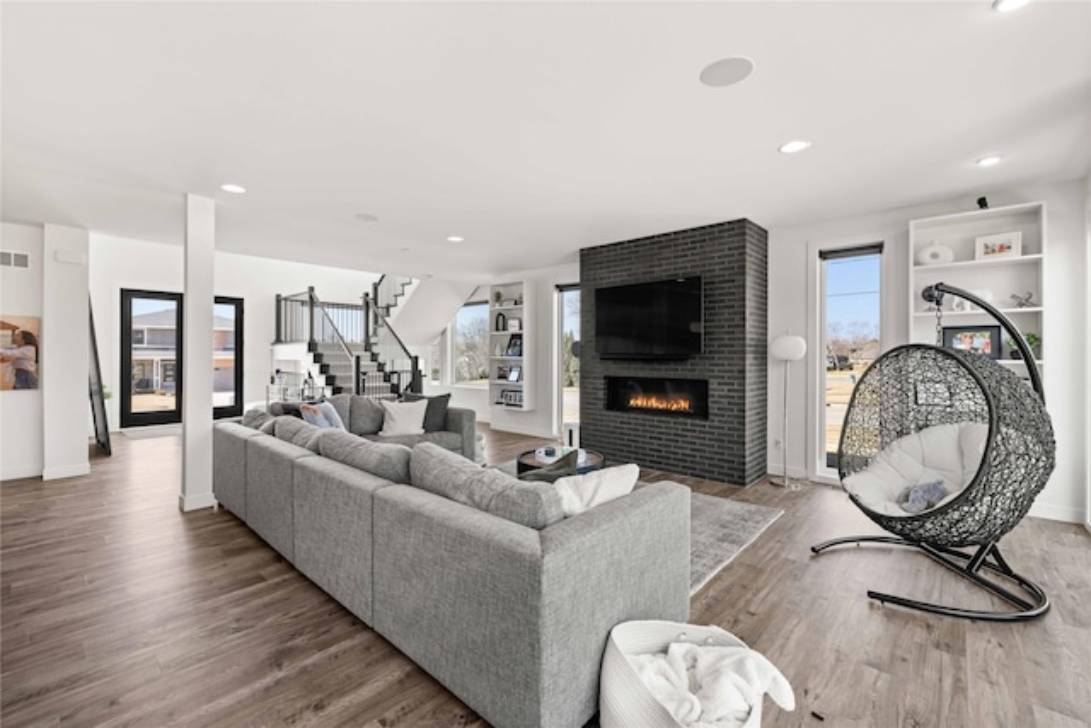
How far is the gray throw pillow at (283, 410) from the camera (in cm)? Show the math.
Endpoints: (268, 407), (301, 411)
Physical size ≈ 30.5 cm
Size in pixels = √((301 − 268)² + (411 − 407)²) = 33 px
Focal length ≈ 490 px
Depth = focal length × physical size / size in pixels = 490 × 30.5 / 33 = 452.9 cm
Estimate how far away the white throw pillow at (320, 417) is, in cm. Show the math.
Endpoints: (300, 405), (347, 430)
Physical size ≈ 47.9 cm
Size in pixels = √((347 − 300)² + (430 − 405)²) = 53 px
Depth = focal length × physical size / size in pixels = 490 × 47.9 / 53 = 442.8 cm
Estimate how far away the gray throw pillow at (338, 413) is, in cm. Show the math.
Endpoints: (346, 394), (346, 431)
Physical size ≈ 38.0 cm
Size in pixels = 431 − 394 = 37 px
Depth = focal length × physical size / size in pixels = 490 × 38.0 / 37 = 503.2 cm
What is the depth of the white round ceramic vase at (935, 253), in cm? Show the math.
Endpoints: (917, 256), (954, 254)
Physical size ≈ 30.1 cm
Size in pixels = √((954 − 917)² + (256 − 254)²) = 37 px
Depth = focal length × physical size / size in pixels = 490 × 30.1 / 37 = 398.6 cm
